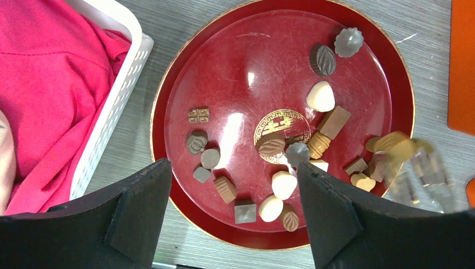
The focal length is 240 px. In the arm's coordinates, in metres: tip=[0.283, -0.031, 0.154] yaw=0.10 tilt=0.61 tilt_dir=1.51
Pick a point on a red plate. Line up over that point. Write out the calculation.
Red plate: pixel (240, 72)
Where the gripper would land: (222, 119)
Error right in the image ≈ 0.020 m
Error up in the image ≈ 0.053 m
Image right, in the arm's axes = (cos(yaw), sin(yaw)) = (cos(0.10), sin(0.10)) = (0.995, 0.100)
Image up, in the arm's axes = (-sin(yaw), cos(yaw)) = (-0.100, 0.995)
Move = error right * image right + error up * image up = 0.020 * (0.995, 0.100) + 0.053 * (-0.100, 0.995) = (0.015, 0.055) m
New position = tip + move = (0.283, -0.031) + (0.015, 0.055) = (0.298, 0.024) m
Length of the move = sqrt(0.015^2 + 0.055^2) = 0.057 m
Lined up to begin with (within 0.02 m)? 0.057 >= 0.02, so no
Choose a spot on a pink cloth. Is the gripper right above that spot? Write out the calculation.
Pink cloth: pixel (61, 55)
Where the gripper would land: (222, 119)
Error right in the image ≈ -0.127 m
Error up in the image ≈ 0.068 m
Image right, in the arm's axes = (cos(yaw), sin(yaw)) = (cos(0.10), sin(0.10)) = (0.995, 0.100)
Image up, in the arm's axes = (-sin(yaw), cos(yaw)) = (-0.100, 0.995)
Move = error right * image right + error up * image up = -0.127 * (0.995, 0.100) + 0.068 * (-0.100, 0.995) = (-0.133, 0.055) m
New position = tip + move = (0.283, -0.031) + (-0.133, 0.055) = (0.150, 0.024) m
Length of the move = sqrt((-0.133)^2 + 0.055^2) = 0.144 m
Lined up (within 0.02 m)? 0.144 >= 0.02, so no
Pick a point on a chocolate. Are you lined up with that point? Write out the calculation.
Chocolate: pixel (224, 187)
Where the gripper would land: (222, 119)
Error right in the image ≈ 0.001 m
Error up in the image ≈ -0.080 m
Image right, in the arm's axes = (cos(yaw), sin(yaw)) = (cos(0.10), sin(0.10)) = (0.995, 0.100)
Image up, in the arm's axes = (-sin(yaw), cos(yaw)) = (-0.100, 0.995)
Move = error right * image right + error up * image up = 0.001 * (0.995, 0.100) + (-0.080) * (-0.100, 0.995) = (0.009, -0.080) m
New position = tip + move = (0.283, -0.031) + (0.009, -0.080) = (0.292, -0.111) m
Length of the move = sqrt(0.009^2 + (-0.080)^2) = 0.081 m
Lined up (within 0.02 m)? 0.081 >= 0.02, so no
